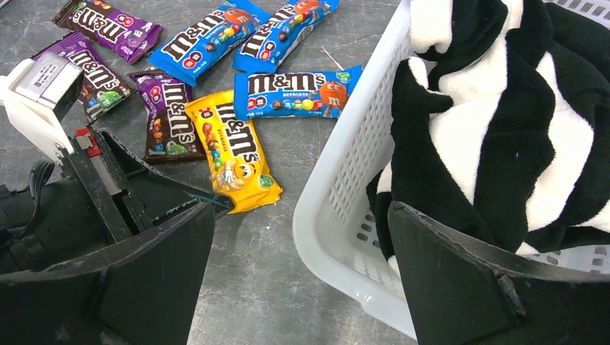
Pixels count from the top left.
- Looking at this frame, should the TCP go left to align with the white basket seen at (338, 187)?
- Nope.
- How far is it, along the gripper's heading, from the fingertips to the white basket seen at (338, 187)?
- 52 millimetres.
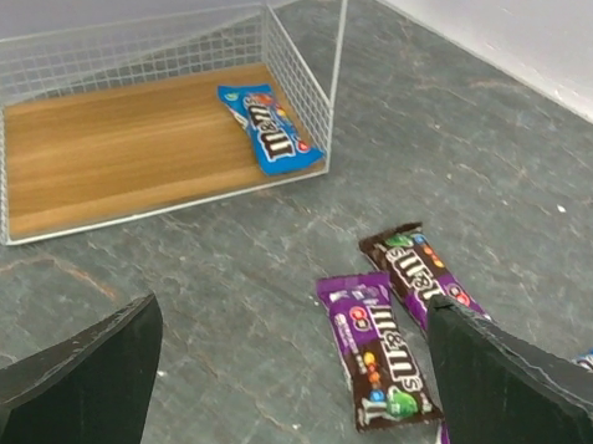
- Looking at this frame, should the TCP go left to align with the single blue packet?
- Yep.
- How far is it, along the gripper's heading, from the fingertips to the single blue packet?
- 330 millimetres.
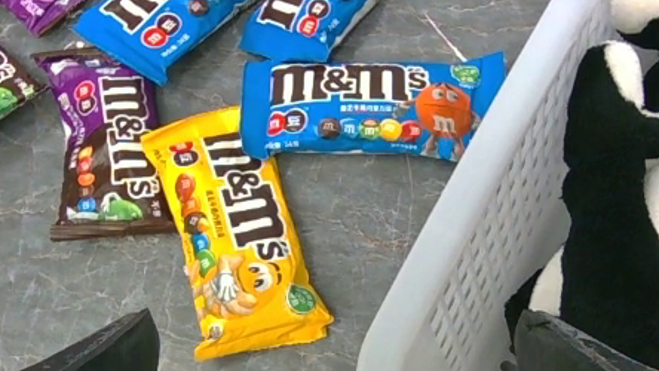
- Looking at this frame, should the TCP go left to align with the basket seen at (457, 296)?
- Nope.
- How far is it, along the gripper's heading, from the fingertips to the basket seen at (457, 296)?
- 51 millimetres.
